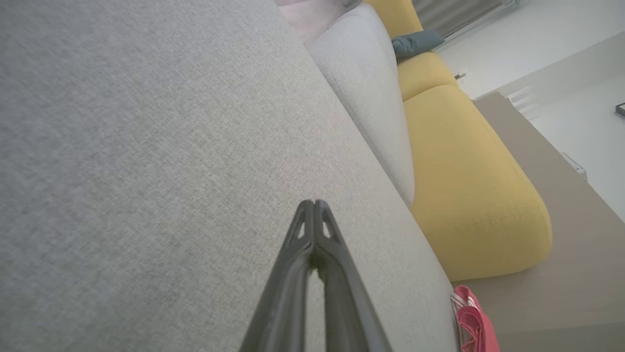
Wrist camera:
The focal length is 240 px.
Which is closer to where the photo was taken from, point column 87, row 160 or point column 432, row 299? Reply in plain English.
Point column 87, row 160 is nearer the lens.

Work out how far point column 432, row 299 is from point column 435, row 113. Measure in centimetres. Reply in plain English.
My estimate is 111.1 cm.

Need the closer of point column 207, row 96 and point column 178, row 180 to the camera. Reply in plain English.
Point column 178, row 180 is closest.

In the actual world, point column 178, row 180 is how far from point column 87, row 160 in centimetres? Reply in plain English.
Around 4.2 cm, point to point.

